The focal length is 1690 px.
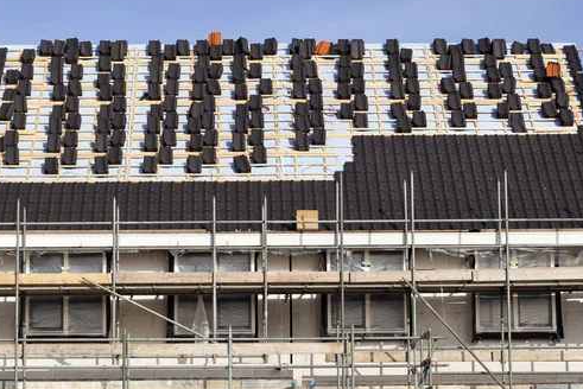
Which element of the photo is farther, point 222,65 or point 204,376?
point 222,65

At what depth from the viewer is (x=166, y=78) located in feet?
160

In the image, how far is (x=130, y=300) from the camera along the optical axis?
41225 mm

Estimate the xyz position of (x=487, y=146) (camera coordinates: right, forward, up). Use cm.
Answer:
(536, 4623, 132)

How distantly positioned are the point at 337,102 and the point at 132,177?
21.4 ft

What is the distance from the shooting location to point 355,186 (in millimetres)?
44882

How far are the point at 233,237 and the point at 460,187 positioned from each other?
21.1 ft

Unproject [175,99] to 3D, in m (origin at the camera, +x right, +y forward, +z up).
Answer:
(-3.29, 47.69, 2.70)

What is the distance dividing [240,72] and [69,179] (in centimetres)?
644

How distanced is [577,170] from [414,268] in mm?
6122

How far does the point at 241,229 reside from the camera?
4363 cm

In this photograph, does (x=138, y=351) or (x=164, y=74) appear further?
(x=164, y=74)

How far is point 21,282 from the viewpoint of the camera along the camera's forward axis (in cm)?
4159

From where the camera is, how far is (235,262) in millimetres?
43385

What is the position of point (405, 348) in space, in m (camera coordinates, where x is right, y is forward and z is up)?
(2.85, 42.29, -3.85)

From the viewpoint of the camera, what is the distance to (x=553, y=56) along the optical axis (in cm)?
4959

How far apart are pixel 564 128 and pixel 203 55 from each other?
420 inches

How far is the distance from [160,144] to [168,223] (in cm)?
397

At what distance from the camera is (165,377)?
3971cm

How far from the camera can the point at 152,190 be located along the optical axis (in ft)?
147
